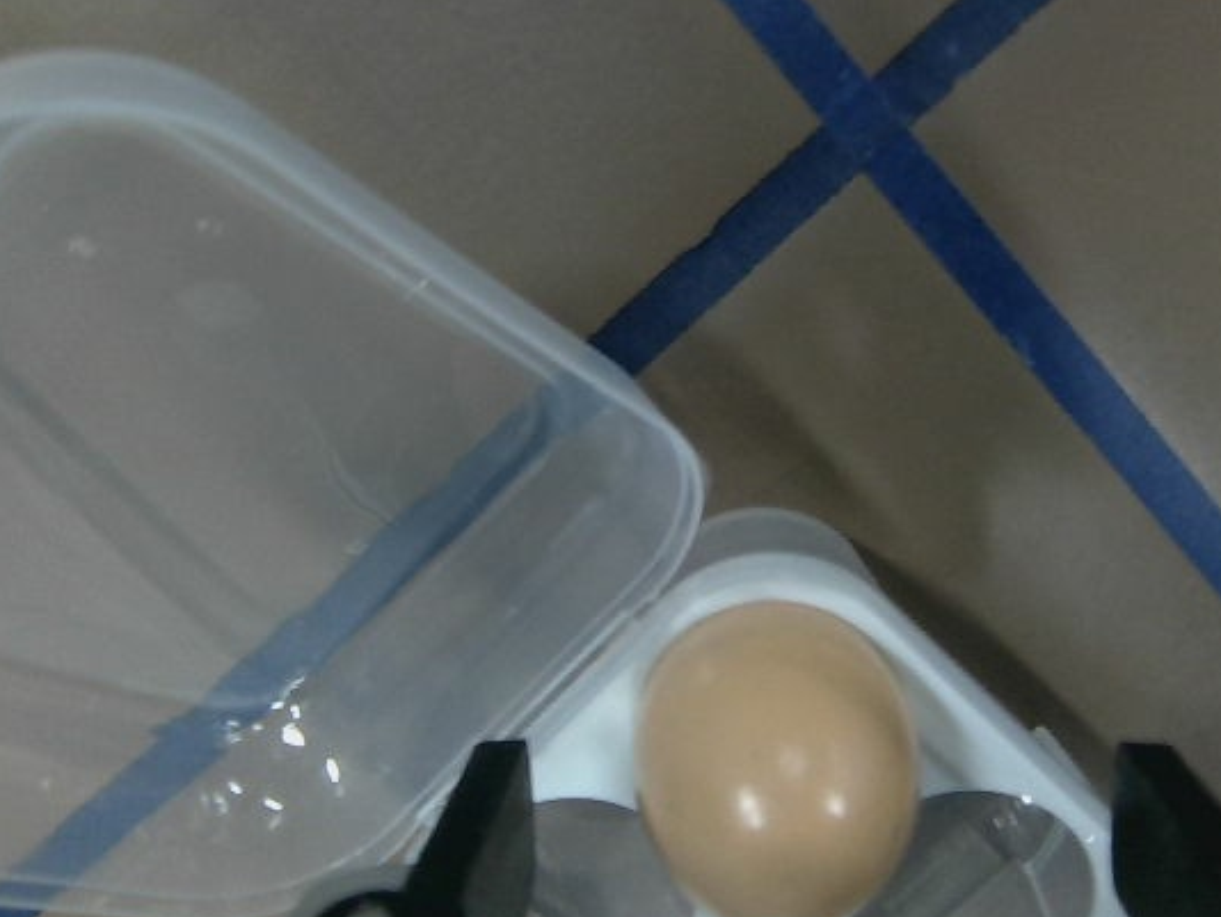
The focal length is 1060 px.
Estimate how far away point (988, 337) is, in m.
0.183
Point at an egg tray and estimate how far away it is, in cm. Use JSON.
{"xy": [586, 760], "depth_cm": 15.9}
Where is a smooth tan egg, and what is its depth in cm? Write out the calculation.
Position in the image: (776, 732)
Endpoints: (640, 776), (916, 760)
Size in pixels = √((916 - 640)² + (776 - 760)²) = 276 px
Physical size ≈ 3.8 cm
Depth = focal length × physical size / size in pixels = 1060 × 3.8 / 276 = 14.6 cm
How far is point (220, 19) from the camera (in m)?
0.169
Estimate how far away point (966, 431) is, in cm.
18.6
